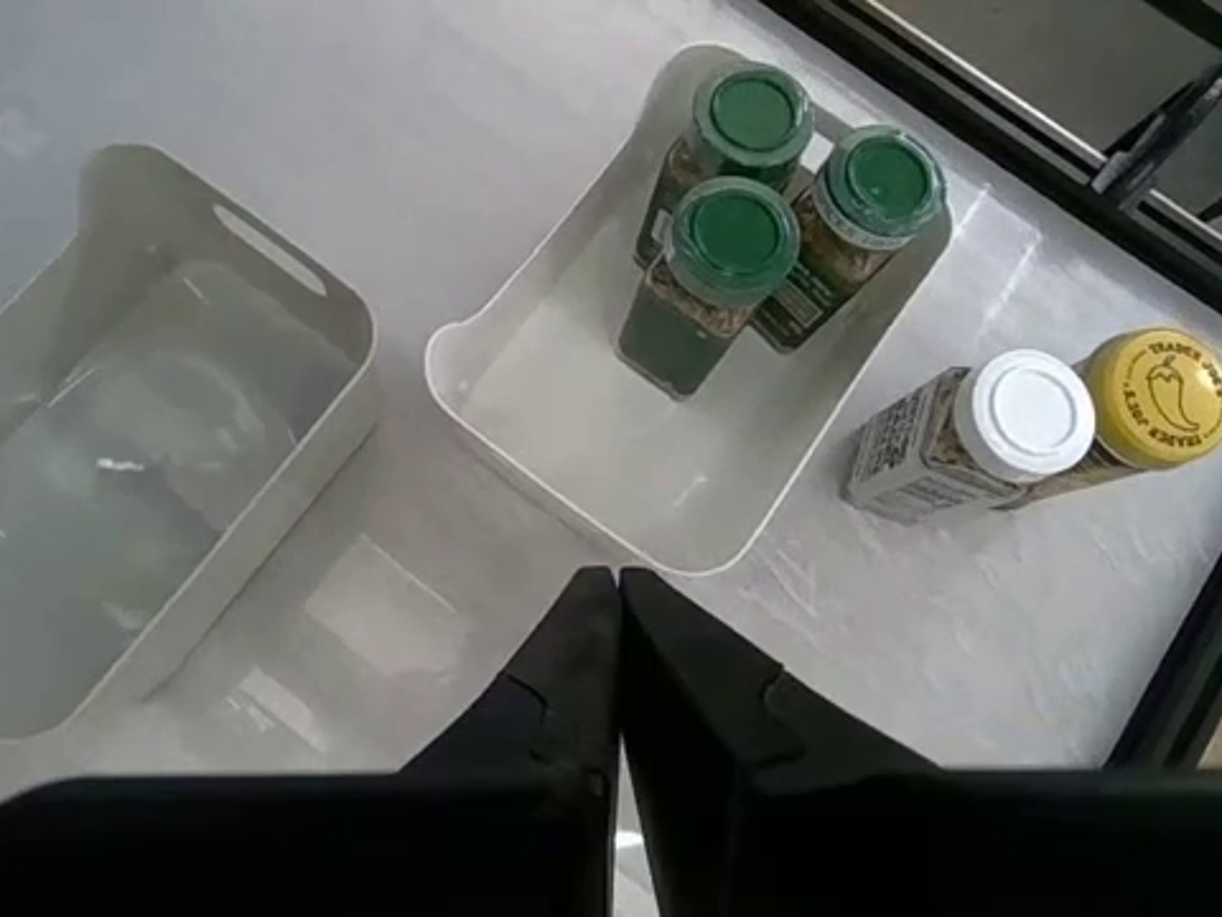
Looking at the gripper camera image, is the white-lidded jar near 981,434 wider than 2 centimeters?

yep

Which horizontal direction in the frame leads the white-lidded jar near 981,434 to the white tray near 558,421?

left

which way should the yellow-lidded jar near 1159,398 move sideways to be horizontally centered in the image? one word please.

left

